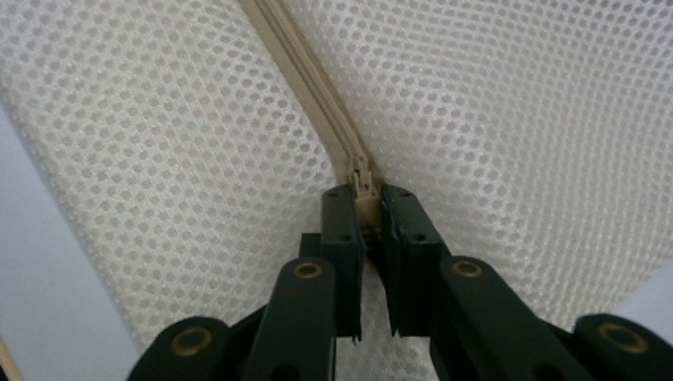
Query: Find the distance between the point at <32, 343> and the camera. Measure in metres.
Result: about 0.117 metres
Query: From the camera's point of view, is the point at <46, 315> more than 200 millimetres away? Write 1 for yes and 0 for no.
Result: 0
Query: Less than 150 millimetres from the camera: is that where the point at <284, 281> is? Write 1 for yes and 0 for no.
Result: 1
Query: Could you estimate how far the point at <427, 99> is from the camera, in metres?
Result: about 0.100 metres
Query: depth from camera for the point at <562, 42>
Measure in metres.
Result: about 0.139 metres
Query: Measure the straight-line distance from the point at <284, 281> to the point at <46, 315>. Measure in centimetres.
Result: about 10.8 centimetres
